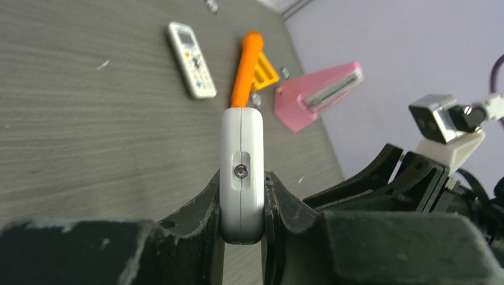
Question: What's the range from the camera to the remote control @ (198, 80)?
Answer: 41.1 centimetres.

